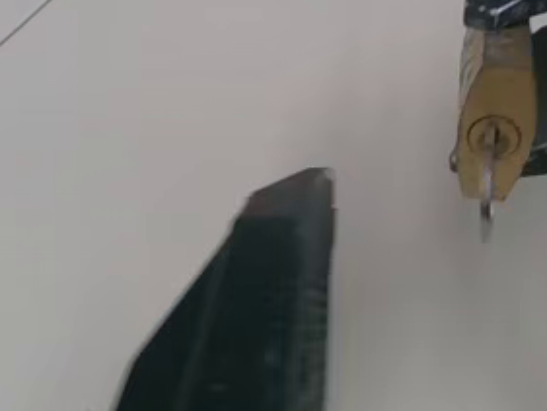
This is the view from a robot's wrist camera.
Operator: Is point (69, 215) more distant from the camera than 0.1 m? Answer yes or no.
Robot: yes
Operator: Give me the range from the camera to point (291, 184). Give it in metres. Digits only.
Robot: 0.113
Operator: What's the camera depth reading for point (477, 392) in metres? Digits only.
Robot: 0.254
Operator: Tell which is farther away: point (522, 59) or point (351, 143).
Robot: point (351, 143)
